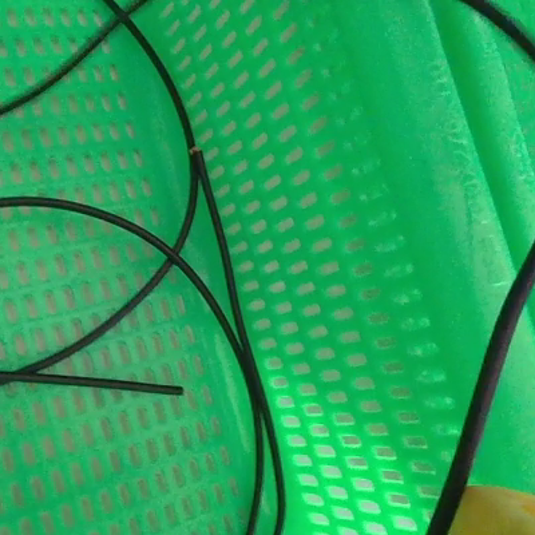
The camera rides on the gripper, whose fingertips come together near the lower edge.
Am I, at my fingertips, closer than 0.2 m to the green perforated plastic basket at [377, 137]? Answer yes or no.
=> yes
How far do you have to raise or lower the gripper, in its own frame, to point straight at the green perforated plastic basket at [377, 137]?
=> up by 0.056 m
